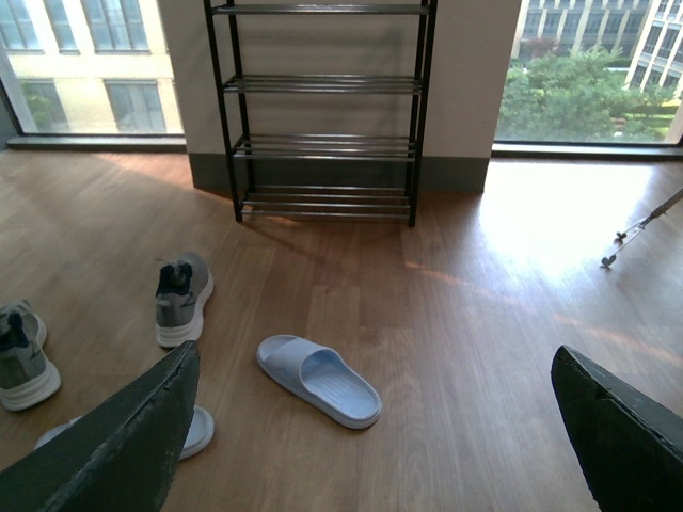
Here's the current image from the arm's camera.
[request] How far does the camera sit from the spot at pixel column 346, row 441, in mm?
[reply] Approximately 646 mm
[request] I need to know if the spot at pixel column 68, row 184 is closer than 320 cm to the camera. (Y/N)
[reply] Y
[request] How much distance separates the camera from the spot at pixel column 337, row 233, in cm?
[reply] Approximately 115 cm
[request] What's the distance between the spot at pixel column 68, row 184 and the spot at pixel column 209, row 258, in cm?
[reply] Approximately 75 cm
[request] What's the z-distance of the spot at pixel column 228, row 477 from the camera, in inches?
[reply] Approximately 24 in
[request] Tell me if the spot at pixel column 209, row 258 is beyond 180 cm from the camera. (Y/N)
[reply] N
